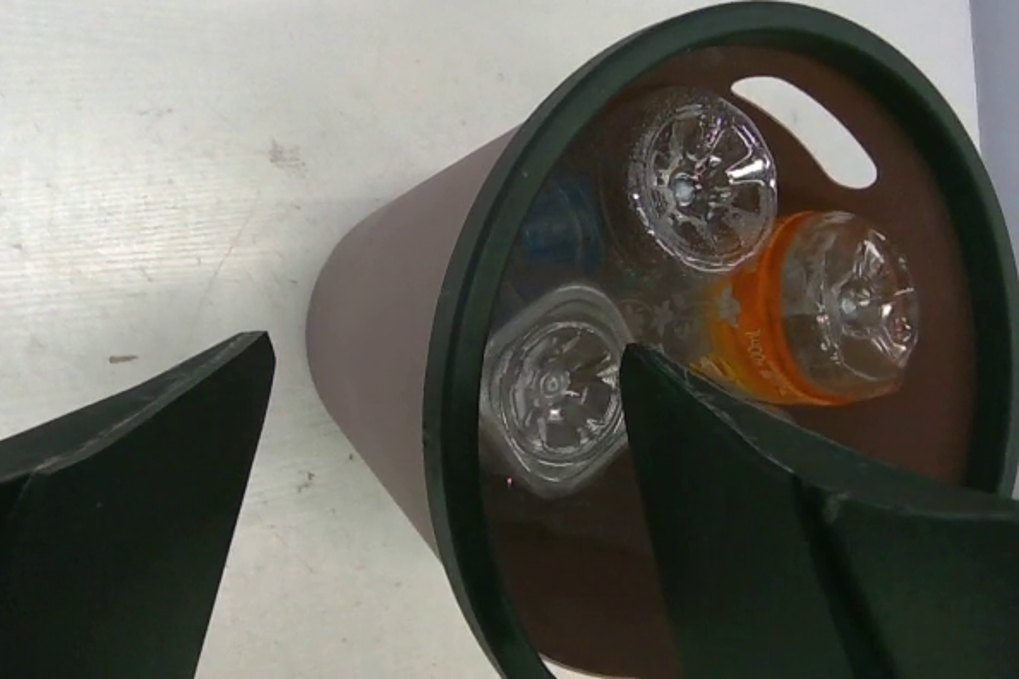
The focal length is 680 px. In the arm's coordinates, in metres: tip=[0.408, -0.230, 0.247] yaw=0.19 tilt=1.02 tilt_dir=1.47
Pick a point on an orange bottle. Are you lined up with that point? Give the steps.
Orange bottle: at (813, 311)
Where the gripper would land, going straight down: (443, 352)
Gap right in the image ≈ 0.124 m
Gap up in the image ≈ 0.012 m
Image right, in the arm's axes = (cos(yaw), sin(yaw)) = (cos(0.19), sin(0.19)) = (0.982, 0.189)
Image up, in the arm's axes = (-sin(yaw), cos(yaw)) = (-0.189, 0.982)
Move = gap right × image right + gap up × image up = 0.124 × (0.982, 0.189) + 0.012 × (-0.189, 0.982) = (0.119, 0.035) m
Goal = tip + move = (0.408, -0.230) + (0.119, 0.035) = (0.527, -0.195) m
Distance to move = √(0.119² + 0.035²) = 0.124 m
Lined up (within 0.02 m)? 0.124 ≥ 0.02, so no
